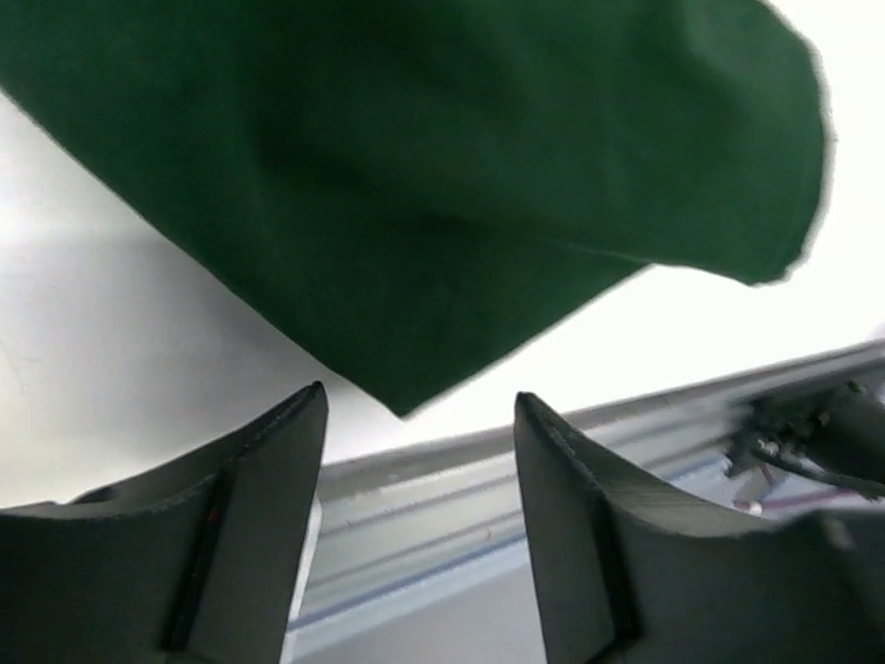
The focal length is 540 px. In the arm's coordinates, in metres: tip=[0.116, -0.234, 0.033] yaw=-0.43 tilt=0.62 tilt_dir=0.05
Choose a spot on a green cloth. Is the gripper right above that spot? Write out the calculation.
Green cloth: at (416, 179)
Spot straight below the gripper: (392, 368)
Gap right in the image ~ 0.008 m
Gap up in the image ~ 0.057 m
Image right, in the arm's axes = (cos(yaw), sin(yaw)) = (cos(-0.43), sin(-0.43)) = (0.909, -0.417)
Image up, in the arm's axes = (-sin(yaw), cos(yaw)) = (0.417, 0.909)
Move = gap right * image right + gap up * image up = 0.008 * (0.909, -0.417) + 0.057 * (0.417, 0.909) = (0.031, 0.048) m
Target = tip + move = (0.116, -0.234) + (0.031, 0.048) = (0.147, -0.186) m
Distance to move = sqrt(0.031**2 + 0.048**2) = 0.057 m
Lined up (within 0.02 m)? 0.057 >= 0.02, so no
